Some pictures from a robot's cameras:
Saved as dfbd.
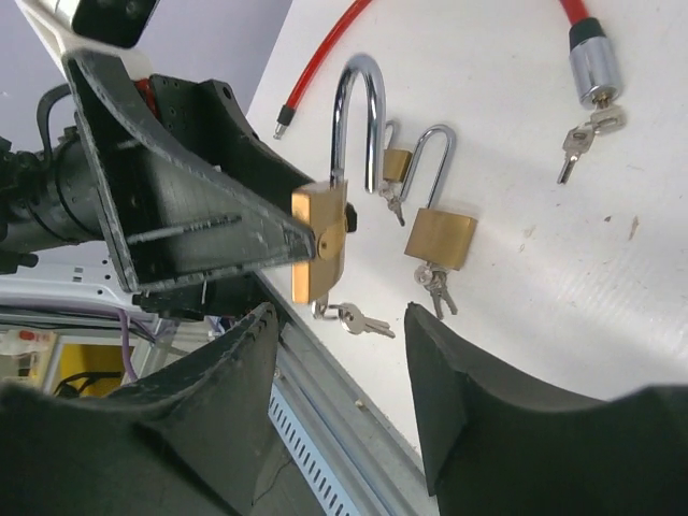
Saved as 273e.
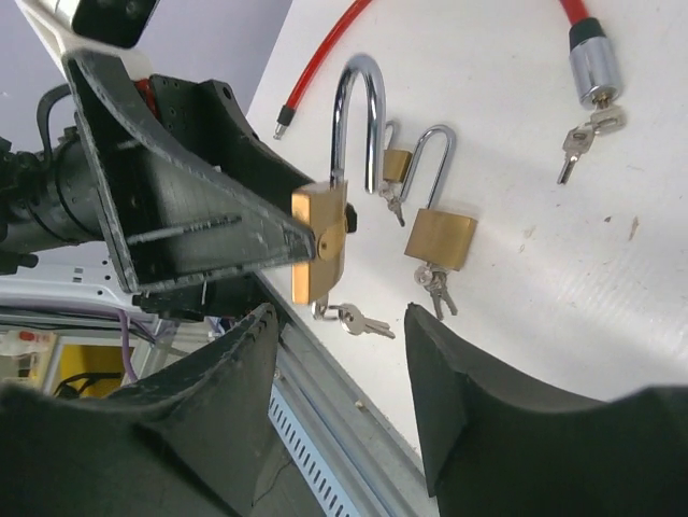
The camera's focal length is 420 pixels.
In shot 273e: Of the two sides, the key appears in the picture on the right.
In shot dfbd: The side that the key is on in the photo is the right.
